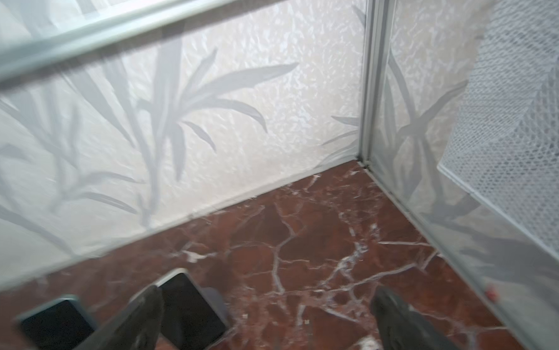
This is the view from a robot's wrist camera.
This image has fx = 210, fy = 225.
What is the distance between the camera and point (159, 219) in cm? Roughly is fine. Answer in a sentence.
The z-distance from the camera to point (159, 219) is 54 centimeters.
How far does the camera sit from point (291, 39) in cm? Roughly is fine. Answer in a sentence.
The z-distance from the camera to point (291, 39) is 39 centimeters.
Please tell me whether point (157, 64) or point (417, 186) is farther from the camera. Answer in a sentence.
Comparing how far point (157, 64) and point (417, 186) are from the camera, the farther is point (417, 186).
